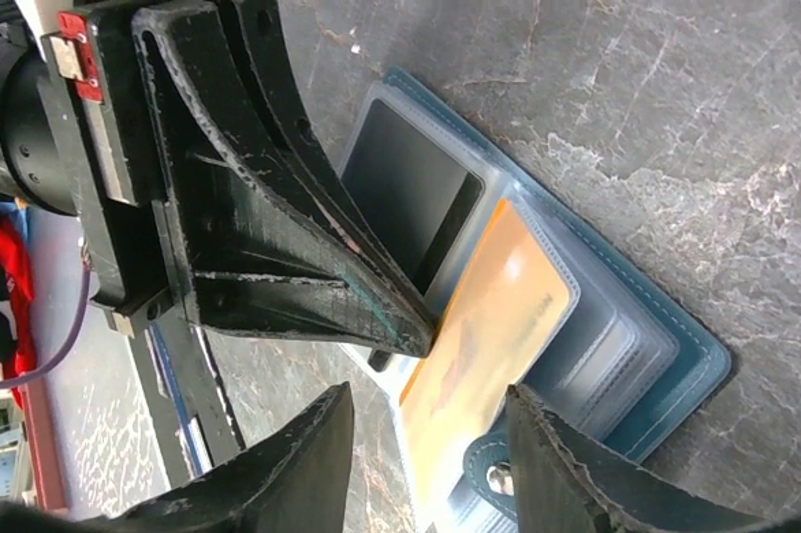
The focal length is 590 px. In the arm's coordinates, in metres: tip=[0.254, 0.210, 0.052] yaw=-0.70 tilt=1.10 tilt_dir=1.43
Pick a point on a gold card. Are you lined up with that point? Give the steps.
Gold card: at (511, 301)
Going straight down, the gripper lands at: (483, 388)
Error right in the picture ≈ 0.009 m
Error up in the picture ≈ 0.023 m
Picture right, in the arm's axes = (cos(yaw), sin(yaw)) = (cos(-0.70), sin(-0.70)) = (0.765, -0.644)
Picture up, in the arm's axes = (-sin(yaw), cos(yaw)) = (0.644, 0.765)
Move = error right × picture right + error up × picture up = 0.009 × (0.765, -0.644) + 0.023 × (0.644, 0.765) = (0.022, 0.012) m
New position = tip + move = (0.254, 0.210) + (0.022, 0.012) = (0.276, 0.222) m
Distance to move = √(0.022² + 0.012²) = 0.025 m
Lined up (within 0.02 m)? 0.025 ≥ 0.02, so no
